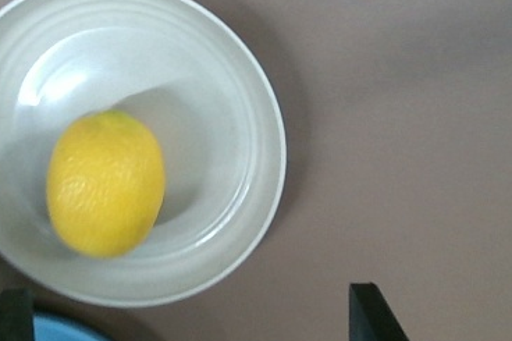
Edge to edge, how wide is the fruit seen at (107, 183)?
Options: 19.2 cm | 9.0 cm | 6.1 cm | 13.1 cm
6.1 cm
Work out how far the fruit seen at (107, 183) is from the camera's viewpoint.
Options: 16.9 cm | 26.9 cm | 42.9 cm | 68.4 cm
26.9 cm
